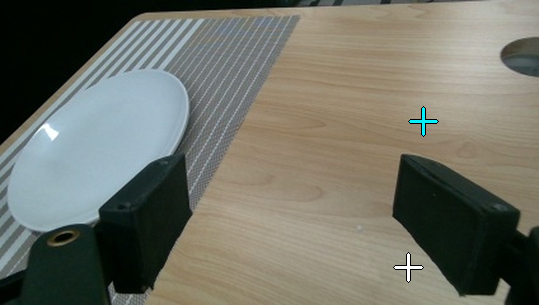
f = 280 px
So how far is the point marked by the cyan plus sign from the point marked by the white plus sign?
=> 11.4cm
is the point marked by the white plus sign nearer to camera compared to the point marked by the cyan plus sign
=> Yep
